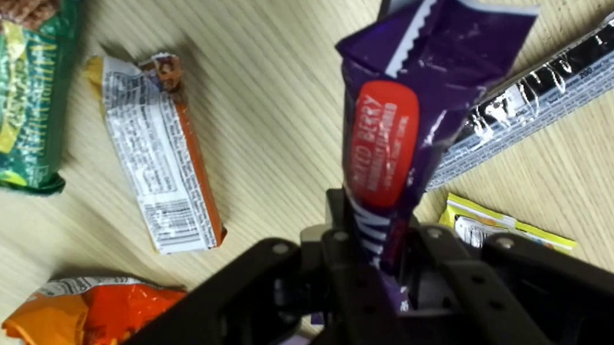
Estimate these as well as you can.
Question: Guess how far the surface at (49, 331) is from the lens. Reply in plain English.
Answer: Roughly 22.9 cm.

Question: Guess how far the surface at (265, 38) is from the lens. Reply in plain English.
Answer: Roughly 21.7 cm.

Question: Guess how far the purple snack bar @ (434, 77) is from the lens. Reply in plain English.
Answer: Roughly 11.1 cm.

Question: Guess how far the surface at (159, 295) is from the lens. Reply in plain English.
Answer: Roughly 28.9 cm.

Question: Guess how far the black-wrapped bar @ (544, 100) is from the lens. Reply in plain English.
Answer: Roughly 23.5 cm.

